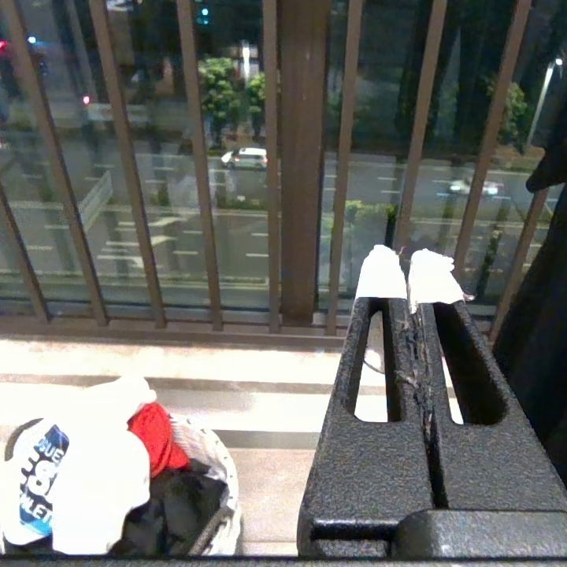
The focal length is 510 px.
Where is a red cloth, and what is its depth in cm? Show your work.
Location: (150, 428)
Opposite edges: (142, 408), (169, 468)
Apparent span = √((169 - 142)² + (468 - 408)²) = 66 px
Actual span ≈ 11.0 cm
Depth = focal length · actual span / apparent span = 510 · 11.0 / 66 = 85.0 cm
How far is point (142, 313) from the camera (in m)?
1.186
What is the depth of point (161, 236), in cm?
105.7
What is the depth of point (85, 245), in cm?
107.6
